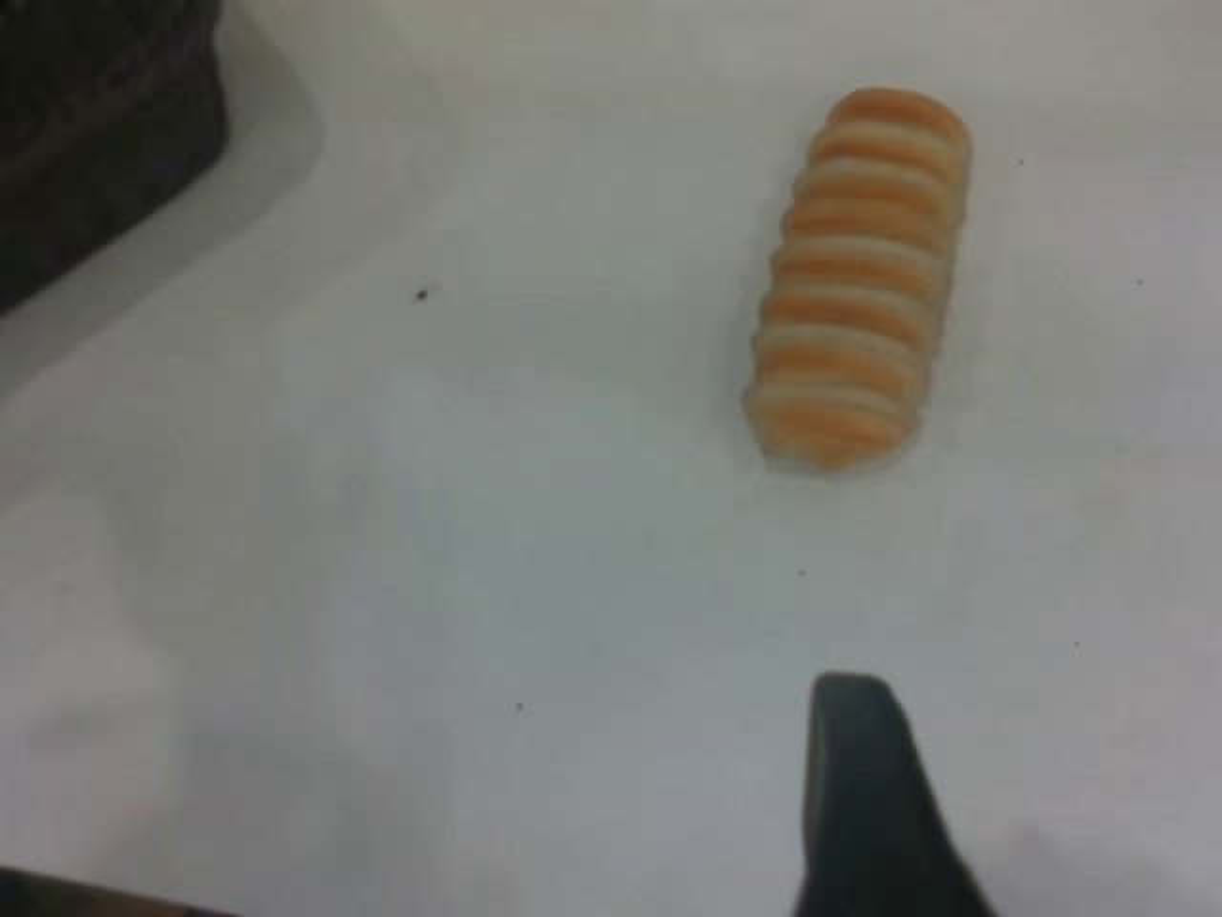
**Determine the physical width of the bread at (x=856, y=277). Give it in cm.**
6.4 cm

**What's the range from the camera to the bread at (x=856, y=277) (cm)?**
40.6 cm

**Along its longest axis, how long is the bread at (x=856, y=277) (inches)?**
5.7 in

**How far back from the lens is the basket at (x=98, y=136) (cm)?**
44.4 cm

